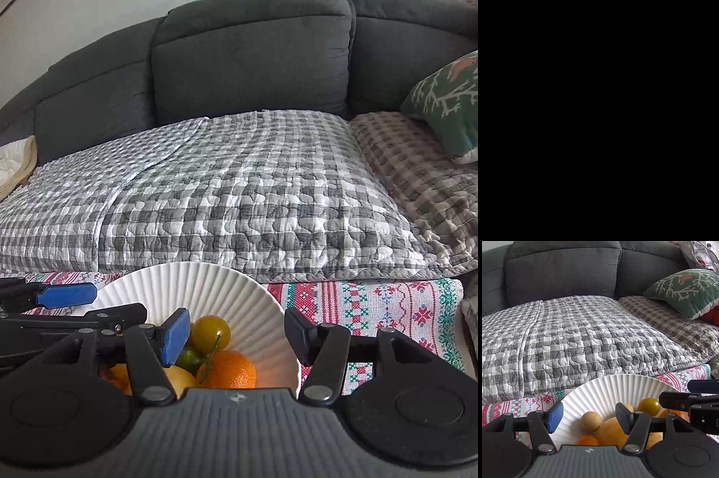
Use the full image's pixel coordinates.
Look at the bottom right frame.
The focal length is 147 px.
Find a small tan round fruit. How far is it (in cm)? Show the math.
Pixel: (591, 421)
Edge pixels: (582, 415), (598, 428)
Size in pixels = sqrt((598 - 582)^2 + (428 - 415)^2) = 21 px
True size: about 2.6 cm
Distance from the camera = focal length * true size / size in pixels = 147 * 2.6 / 21 = 18.2 cm
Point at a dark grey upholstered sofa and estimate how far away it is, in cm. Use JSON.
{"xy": [562, 270], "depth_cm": 55.4}
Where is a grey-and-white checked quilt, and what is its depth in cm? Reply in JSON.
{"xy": [558, 339], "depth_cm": 29.2}
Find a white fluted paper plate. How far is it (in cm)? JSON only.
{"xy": [605, 388], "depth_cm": 22.3}
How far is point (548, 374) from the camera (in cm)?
25.4
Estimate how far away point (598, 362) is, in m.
0.268
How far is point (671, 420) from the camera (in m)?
0.082
